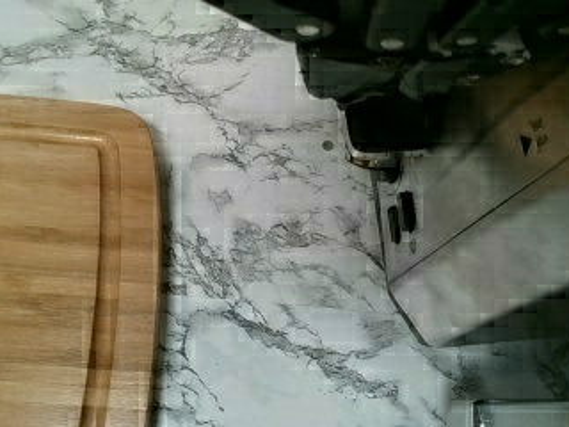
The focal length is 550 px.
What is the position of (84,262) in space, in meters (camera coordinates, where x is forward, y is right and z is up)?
(0.239, -0.088, -0.022)

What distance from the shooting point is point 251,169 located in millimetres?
282

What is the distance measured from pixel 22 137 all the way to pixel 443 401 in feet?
0.755

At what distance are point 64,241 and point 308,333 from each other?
11.8 centimetres

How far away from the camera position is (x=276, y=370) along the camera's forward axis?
0.821 ft

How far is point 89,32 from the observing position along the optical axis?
0.987ft

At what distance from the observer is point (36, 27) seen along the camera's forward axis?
29.9 cm

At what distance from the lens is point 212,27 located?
0.310 m

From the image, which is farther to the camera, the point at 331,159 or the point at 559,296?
the point at 331,159

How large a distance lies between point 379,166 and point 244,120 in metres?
0.094

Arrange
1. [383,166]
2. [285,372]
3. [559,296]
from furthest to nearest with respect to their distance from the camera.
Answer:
[285,372] → [383,166] → [559,296]

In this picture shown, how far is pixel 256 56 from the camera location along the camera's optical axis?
306mm

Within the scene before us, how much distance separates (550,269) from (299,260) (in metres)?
0.139

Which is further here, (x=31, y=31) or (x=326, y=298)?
(x=31, y=31)

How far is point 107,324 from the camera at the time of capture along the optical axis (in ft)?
0.765

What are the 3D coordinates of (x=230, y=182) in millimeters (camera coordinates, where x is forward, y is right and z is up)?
(279, -28, 16)

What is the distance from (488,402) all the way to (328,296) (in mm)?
93

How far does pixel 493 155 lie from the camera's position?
15.2 centimetres

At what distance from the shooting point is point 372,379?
254 millimetres

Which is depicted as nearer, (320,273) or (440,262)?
(440,262)

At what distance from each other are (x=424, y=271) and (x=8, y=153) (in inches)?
7.59

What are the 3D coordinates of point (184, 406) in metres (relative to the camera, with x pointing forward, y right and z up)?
(0.241, -0.044, -0.085)

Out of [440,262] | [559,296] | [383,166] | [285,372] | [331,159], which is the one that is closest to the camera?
[559,296]
